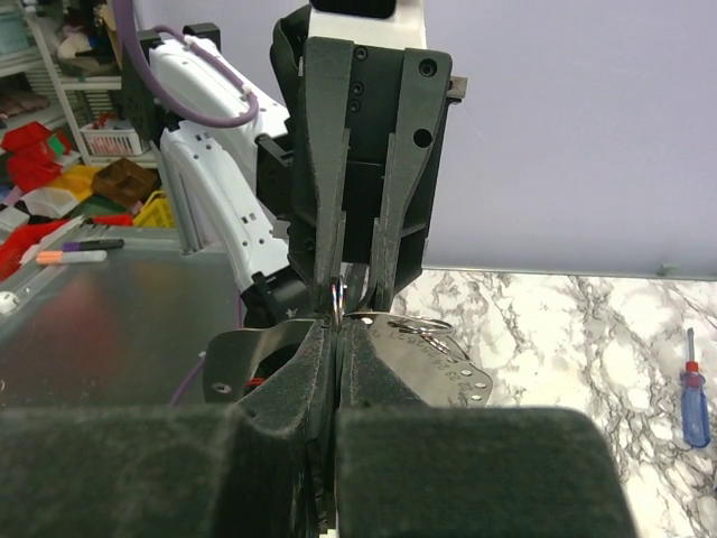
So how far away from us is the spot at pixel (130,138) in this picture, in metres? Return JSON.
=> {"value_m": 2.255}
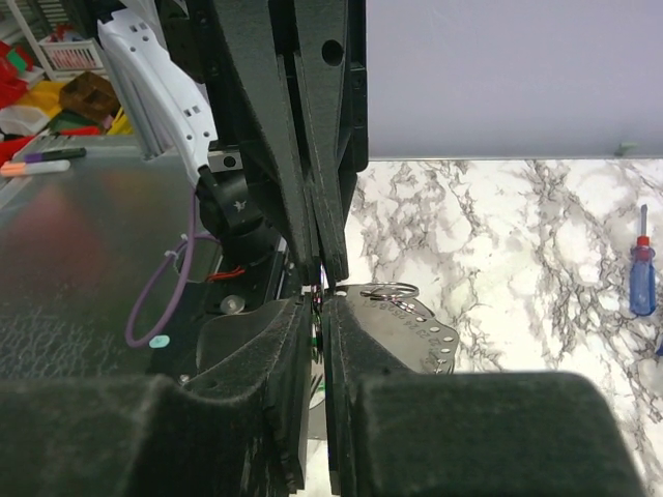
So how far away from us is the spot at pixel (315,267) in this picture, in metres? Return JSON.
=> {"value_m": 0.136}
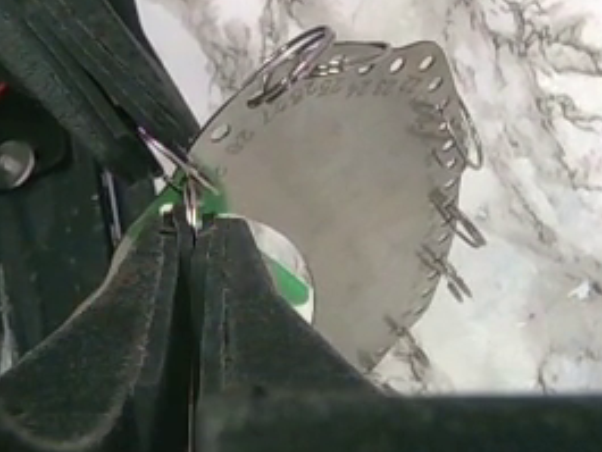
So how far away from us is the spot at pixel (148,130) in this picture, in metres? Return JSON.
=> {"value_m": 0.146}
